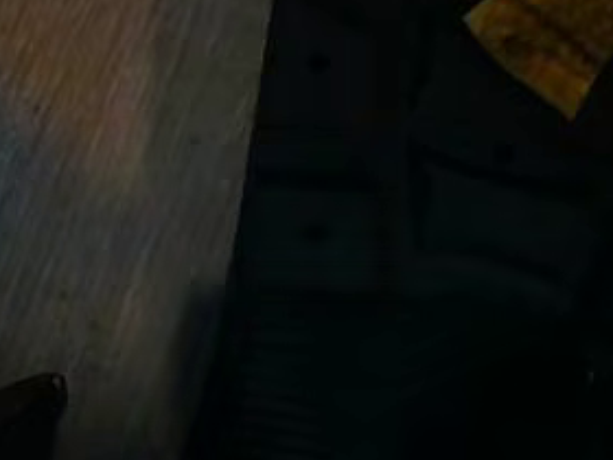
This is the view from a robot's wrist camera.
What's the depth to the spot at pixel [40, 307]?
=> 139 millimetres.
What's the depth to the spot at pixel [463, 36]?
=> 146 millimetres.
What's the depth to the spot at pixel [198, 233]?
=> 143 millimetres.
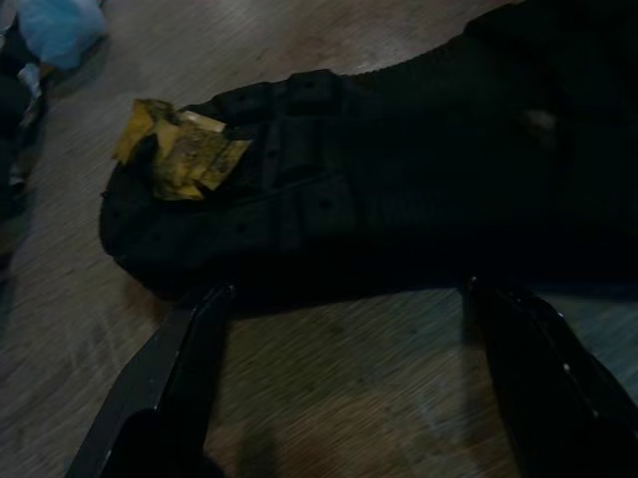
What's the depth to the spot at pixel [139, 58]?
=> 254 millimetres.
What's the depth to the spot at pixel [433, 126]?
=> 116 millimetres.
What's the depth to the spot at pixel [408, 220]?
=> 101 millimetres.
